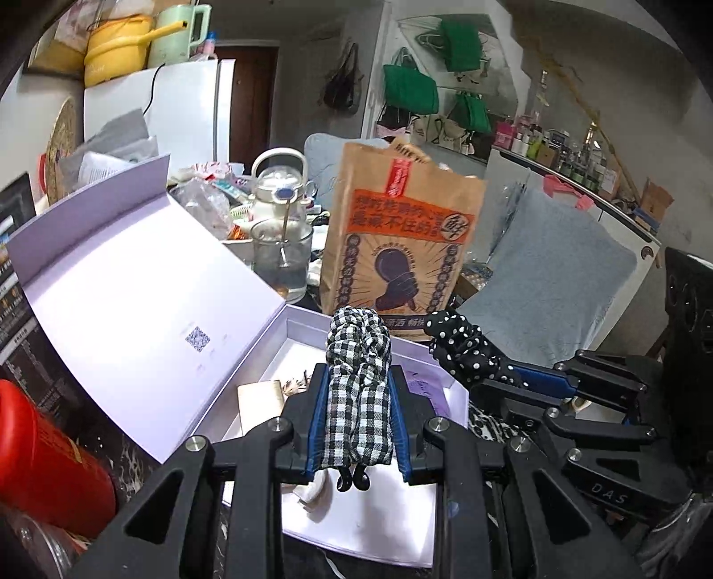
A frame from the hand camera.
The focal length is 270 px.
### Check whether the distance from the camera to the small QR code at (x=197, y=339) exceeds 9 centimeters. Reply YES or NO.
YES

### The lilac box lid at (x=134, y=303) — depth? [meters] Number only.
0.187

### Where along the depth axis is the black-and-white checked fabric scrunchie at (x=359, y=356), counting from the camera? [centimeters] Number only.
11.7

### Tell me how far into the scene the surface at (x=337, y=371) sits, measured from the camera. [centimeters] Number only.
11.1

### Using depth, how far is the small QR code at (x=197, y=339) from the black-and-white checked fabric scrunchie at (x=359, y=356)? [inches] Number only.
6.9

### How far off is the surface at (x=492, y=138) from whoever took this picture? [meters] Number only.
1.922

